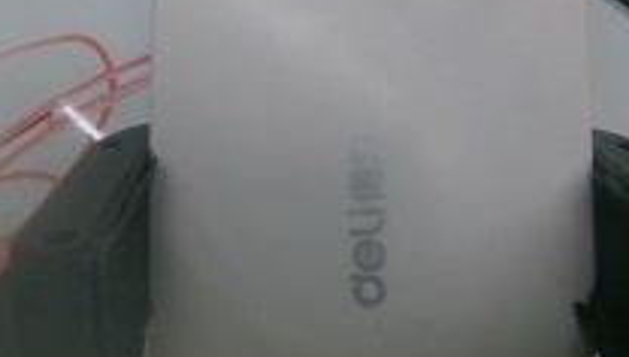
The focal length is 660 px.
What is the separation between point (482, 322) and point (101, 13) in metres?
0.11

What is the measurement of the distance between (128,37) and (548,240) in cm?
10.4

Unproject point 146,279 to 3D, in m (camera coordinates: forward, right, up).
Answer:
(0.088, -0.022, -0.013)

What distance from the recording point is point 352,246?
88 mm

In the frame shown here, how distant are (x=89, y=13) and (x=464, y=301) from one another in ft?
0.36

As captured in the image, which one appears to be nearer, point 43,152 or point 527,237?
point 527,237

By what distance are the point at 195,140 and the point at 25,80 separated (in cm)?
7.9

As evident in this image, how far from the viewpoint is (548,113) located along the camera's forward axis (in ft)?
0.29

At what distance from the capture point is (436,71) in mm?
90

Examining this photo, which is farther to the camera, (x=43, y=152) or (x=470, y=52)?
(x=43, y=152)

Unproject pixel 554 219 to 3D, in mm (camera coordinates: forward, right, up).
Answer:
(89, 32, -5)

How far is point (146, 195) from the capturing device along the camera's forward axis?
87mm

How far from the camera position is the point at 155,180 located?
91 mm

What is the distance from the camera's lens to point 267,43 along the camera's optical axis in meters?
0.09

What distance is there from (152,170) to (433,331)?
4.3 centimetres

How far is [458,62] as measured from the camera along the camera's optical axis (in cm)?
9.0

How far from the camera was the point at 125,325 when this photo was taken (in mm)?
79

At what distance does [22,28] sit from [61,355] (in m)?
0.11

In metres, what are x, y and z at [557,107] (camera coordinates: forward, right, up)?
(0.090, 0.033, 0.010)

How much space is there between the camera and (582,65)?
0.09m

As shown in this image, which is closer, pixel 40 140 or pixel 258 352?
pixel 258 352
